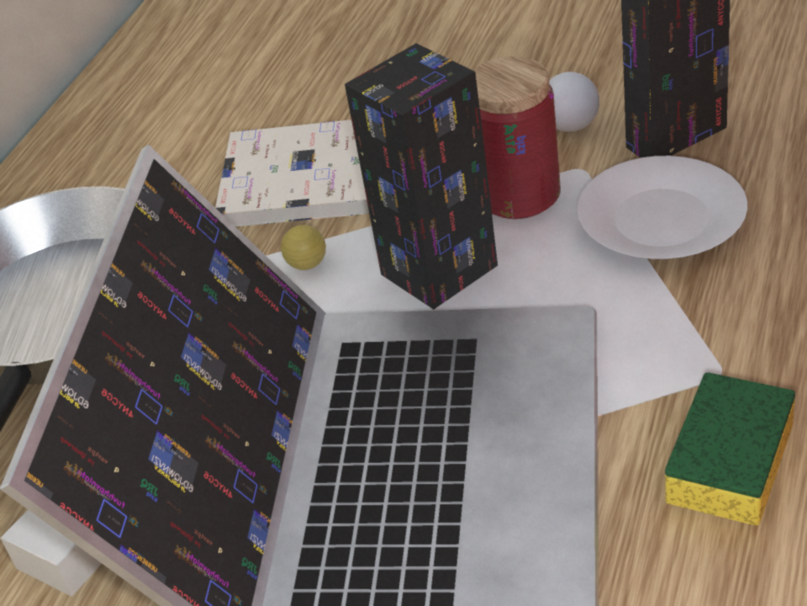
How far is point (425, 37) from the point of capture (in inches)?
58.36

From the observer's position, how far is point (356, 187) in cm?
126.3

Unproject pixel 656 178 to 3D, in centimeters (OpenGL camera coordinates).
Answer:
(22.8, 11.2, -122.3)

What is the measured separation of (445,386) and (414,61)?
25.7 cm

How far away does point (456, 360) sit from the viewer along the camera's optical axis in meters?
1.08

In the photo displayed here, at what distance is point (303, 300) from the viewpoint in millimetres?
1123

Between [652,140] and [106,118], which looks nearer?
[652,140]

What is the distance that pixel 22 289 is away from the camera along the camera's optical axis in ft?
4.06

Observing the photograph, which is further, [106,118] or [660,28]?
[106,118]

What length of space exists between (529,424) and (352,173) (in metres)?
0.37

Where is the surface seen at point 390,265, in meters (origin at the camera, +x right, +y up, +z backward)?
(-0.011, 0.032, -1.163)

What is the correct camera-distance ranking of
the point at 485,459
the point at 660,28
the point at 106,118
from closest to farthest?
the point at 485,459 < the point at 660,28 < the point at 106,118

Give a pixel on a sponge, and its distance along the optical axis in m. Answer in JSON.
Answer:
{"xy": [730, 448], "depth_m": 0.942}

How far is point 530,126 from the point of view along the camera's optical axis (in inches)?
45.37

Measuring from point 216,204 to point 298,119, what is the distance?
0.17m

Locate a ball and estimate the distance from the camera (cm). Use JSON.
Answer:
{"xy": [574, 101], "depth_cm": 127.2}

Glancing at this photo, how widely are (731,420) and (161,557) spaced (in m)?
0.41

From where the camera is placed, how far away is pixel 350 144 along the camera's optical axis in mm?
1317

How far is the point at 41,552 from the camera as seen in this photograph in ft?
3.13
